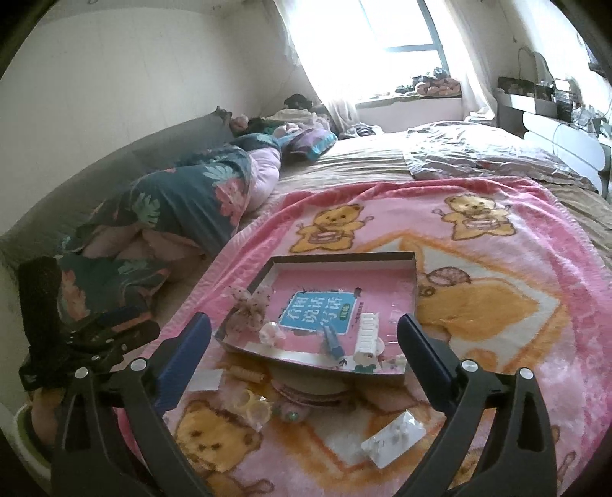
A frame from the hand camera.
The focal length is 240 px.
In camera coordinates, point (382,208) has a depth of 59.7 cm.
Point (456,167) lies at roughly 63.1 cm from the camera.
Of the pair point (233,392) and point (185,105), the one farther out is point (185,105).
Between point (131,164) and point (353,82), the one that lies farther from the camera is point (353,82).
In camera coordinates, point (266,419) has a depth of 23.5 cm.
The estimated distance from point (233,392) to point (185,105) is 222.1 cm.
